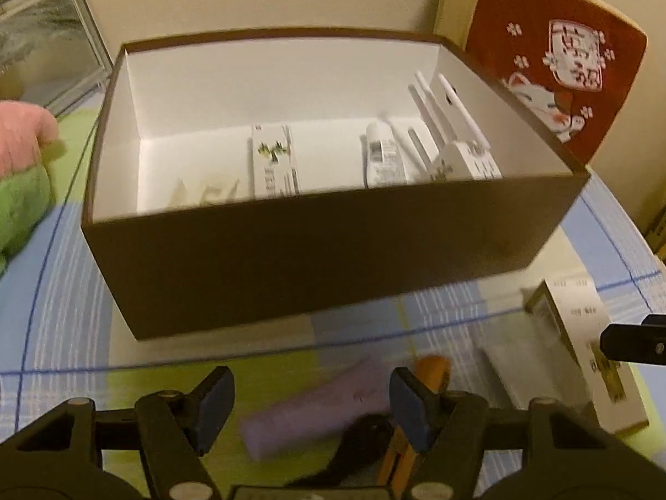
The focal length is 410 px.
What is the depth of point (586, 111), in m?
0.40
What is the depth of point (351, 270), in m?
0.26
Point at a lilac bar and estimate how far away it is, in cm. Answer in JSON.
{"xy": [317, 412], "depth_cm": 23.1}
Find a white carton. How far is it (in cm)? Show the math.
Pixel: (273, 167)
Endpoints: (252, 161), (292, 159)
Apparent size = √((292 − 252)² + (161 − 159)²) = 40 px
True size ≈ 3.5 cm
Depth = focal length × true size ÷ apparent size = 410 × 3.5 ÷ 40 = 35.9 cm
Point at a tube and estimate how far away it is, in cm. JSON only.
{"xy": [381, 159], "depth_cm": 38.2}
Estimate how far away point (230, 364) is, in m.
0.27
